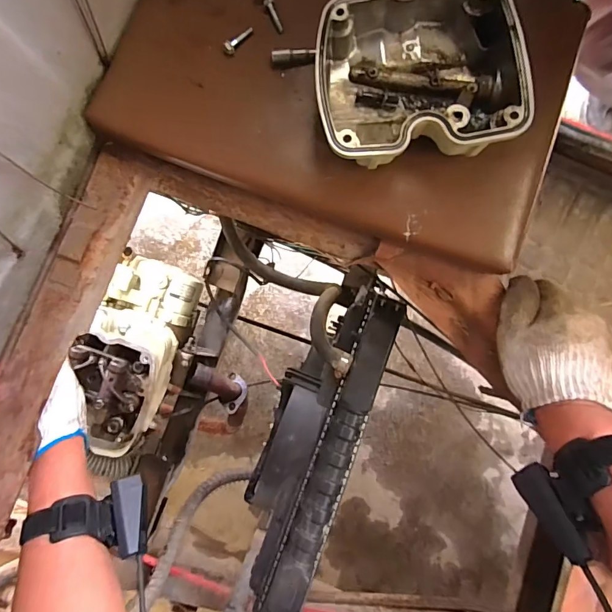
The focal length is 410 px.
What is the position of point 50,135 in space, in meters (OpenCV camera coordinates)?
(-0.230, -0.154, 0.339)

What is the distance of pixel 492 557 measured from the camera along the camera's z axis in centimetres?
110.7

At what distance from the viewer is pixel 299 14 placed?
0.36m

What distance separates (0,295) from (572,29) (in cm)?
59.9

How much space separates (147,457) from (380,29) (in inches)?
28.63

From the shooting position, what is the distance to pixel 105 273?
0.43 m

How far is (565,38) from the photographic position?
0.37 meters

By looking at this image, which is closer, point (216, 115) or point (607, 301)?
point (216, 115)

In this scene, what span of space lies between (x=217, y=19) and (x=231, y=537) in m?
1.16

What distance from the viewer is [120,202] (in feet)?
1.38

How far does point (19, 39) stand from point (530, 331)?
0.47m

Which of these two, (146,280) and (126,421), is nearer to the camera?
(126,421)

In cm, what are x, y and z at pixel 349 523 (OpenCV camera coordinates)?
(10.5, 54.5, 113.6)

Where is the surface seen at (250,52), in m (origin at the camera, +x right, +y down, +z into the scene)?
(-0.055, -0.249, 0.369)

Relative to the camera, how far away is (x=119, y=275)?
27.19 inches

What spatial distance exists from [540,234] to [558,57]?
0.44 meters

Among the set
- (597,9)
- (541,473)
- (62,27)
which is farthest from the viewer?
(597,9)

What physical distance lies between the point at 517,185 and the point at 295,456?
39.9cm

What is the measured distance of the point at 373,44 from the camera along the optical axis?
0.35 metres

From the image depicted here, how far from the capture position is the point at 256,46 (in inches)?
14.53

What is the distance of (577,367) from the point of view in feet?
1.20

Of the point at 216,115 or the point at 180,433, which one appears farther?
the point at 180,433

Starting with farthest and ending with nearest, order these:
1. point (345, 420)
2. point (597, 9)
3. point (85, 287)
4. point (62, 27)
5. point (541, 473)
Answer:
point (597, 9) → point (345, 420) → point (85, 287) → point (541, 473) → point (62, 27)
